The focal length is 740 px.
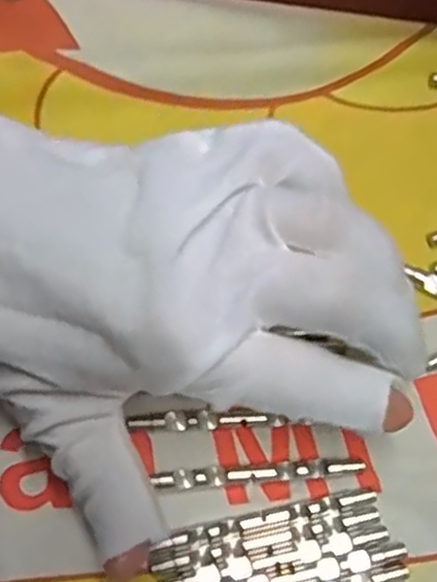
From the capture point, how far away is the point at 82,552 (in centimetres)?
21.2

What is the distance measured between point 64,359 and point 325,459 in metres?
0.086

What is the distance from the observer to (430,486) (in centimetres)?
22.1

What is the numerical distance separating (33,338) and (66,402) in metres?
0.020

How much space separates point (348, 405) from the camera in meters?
0.188

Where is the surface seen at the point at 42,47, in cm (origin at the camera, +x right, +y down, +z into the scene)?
(-5.9, -8.1, 26.2)

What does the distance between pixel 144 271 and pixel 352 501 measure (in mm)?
96

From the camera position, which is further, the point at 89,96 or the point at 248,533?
the point at 89,96

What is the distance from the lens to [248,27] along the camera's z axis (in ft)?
0.870

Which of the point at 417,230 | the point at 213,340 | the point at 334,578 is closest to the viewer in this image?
the point at 213,340

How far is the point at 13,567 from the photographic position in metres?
0.210

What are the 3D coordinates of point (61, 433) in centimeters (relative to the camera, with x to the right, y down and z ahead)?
(-4.1, 3.8, 19.4)

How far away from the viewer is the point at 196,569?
0.208 metres

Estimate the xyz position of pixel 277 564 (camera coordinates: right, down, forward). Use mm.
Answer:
(17, 80, 209)

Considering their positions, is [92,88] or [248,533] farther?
[92,88]

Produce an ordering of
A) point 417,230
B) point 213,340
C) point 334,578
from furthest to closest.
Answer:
point 417,230, point 334,578, point 213,340

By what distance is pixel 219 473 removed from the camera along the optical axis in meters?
0.218

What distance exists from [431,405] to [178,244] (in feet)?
0.333

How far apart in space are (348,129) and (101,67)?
85 millimetres

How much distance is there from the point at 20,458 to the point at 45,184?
8.2cm

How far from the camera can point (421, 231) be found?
0.821 ft

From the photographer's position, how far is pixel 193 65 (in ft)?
0.847
